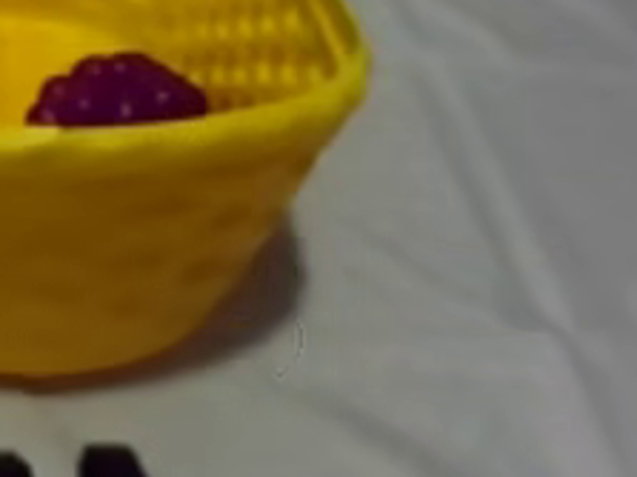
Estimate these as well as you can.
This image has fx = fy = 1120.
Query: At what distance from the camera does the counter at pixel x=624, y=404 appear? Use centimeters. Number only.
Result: 38
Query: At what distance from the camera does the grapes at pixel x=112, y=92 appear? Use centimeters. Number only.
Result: 36
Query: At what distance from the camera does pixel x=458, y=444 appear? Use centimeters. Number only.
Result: 35
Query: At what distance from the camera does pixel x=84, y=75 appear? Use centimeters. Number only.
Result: 37
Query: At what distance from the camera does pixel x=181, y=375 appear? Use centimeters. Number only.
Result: 35
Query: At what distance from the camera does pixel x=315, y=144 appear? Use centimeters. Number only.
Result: 30
